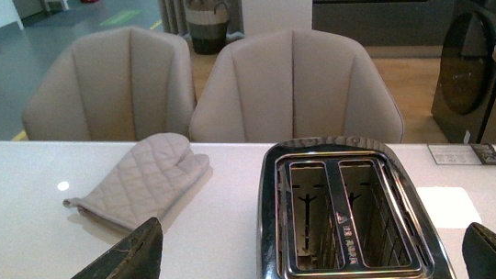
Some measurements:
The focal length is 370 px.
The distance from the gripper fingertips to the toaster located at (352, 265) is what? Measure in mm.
202 millimetres
